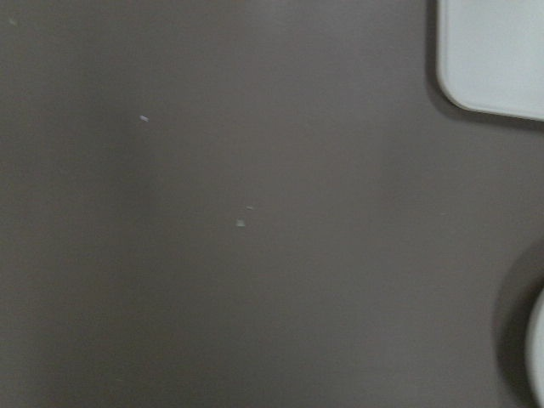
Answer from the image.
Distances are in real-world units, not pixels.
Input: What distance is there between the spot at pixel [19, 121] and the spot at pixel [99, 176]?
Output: Somewhere around 7.3 centimetres.
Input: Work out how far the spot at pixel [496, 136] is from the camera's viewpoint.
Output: About 36.1 centimetres.
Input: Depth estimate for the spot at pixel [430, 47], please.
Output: 35.5 centimetres from the camera.
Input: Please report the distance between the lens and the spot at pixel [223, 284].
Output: Approximately 32.7 centimetres.
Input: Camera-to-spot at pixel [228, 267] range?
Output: 32.7 centimetres from the camera.
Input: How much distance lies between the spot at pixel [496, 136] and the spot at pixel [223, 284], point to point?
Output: Approximately 27.9 centimetres.
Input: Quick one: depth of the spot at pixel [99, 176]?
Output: Around 31.3 centimetres.
